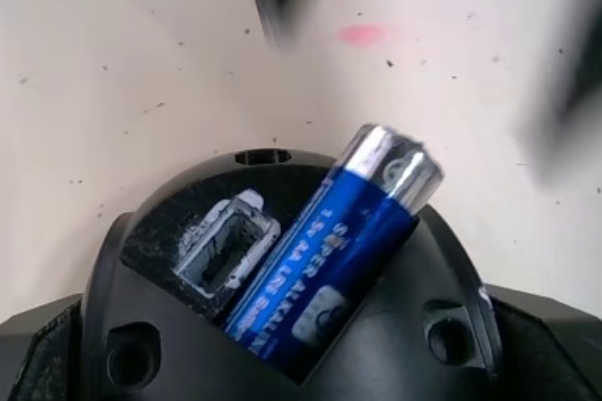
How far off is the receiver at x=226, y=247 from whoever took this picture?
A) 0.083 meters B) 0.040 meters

A

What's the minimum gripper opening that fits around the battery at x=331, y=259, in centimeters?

1.2 centimeters

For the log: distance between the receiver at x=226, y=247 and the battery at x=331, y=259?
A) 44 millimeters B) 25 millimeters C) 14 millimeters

C

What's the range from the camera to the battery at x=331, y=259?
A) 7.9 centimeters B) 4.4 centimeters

A

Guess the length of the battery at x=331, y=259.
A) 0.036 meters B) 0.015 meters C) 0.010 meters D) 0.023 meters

A

